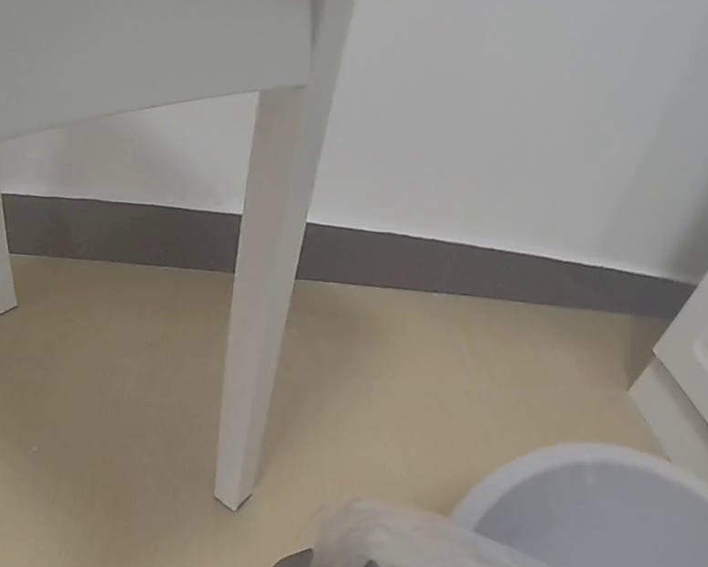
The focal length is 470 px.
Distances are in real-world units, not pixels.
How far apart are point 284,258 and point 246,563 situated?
26.4 centimetres

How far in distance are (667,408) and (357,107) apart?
58.0 centimetres

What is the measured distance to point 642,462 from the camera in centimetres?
21.2

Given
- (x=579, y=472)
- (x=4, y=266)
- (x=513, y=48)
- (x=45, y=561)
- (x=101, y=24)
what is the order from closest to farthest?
(x=101, y=24)
(x=579, y=472)
(x=45, y=561)
(x=4, y=266)
(x=513, y=48)

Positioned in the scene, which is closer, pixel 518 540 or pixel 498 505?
pixel 498 505

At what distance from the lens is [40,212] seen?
54.2cm

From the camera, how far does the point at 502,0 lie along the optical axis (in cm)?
50.8

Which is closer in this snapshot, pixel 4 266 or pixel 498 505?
pixel 498 505

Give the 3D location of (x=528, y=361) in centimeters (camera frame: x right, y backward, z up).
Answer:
(25.4, -66.3, -11.1)

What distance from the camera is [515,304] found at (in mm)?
782

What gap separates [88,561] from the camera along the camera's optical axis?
0.301 metres

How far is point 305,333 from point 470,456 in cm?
25.2

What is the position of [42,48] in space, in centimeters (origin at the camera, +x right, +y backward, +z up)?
(-6.6, -8.3, 5.2)

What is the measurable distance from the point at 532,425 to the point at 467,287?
259 millimetres

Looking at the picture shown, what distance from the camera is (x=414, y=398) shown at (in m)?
0.548

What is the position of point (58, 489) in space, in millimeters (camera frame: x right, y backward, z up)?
(-256, -341, -178)

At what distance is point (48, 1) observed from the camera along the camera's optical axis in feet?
0.264

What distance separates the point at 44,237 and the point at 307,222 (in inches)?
14.29

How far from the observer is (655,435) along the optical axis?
593 millimetres

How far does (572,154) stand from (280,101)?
0.580 meters

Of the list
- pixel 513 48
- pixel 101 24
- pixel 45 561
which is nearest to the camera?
pixel 101 24

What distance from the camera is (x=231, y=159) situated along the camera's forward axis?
0.565 m

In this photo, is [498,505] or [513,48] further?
[513,48]
